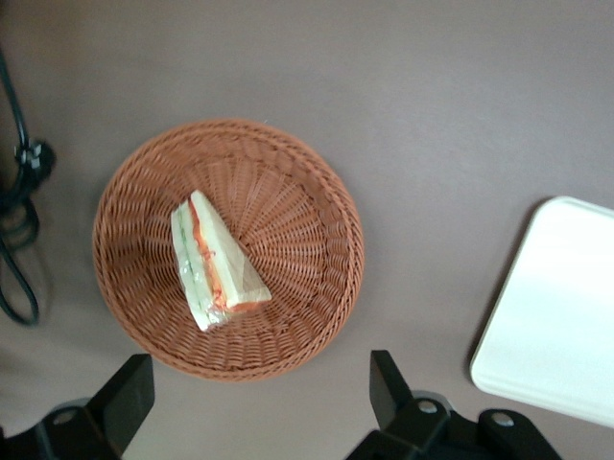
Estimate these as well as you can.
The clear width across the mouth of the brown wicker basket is 273 millimetres.
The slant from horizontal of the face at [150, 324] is 57°.
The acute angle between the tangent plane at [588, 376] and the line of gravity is 89°.
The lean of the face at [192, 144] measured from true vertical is 29°.
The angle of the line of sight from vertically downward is 11°.
